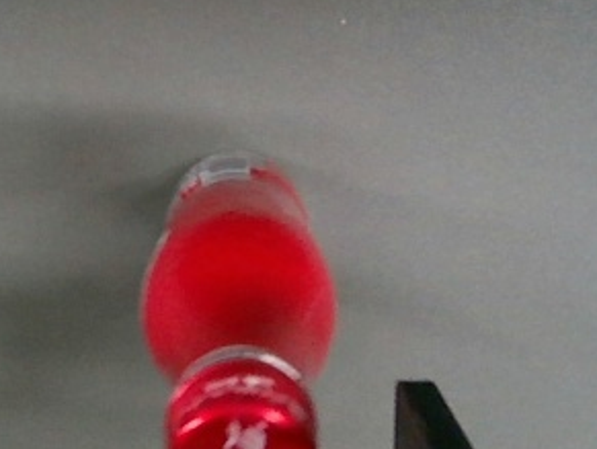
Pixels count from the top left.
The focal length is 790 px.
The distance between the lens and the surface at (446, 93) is 0.305 metres.
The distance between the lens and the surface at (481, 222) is 0.319 metres.
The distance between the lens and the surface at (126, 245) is 0.306 metres.
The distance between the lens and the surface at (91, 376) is 0.318 metres.
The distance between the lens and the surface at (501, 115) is 0.309 metres.
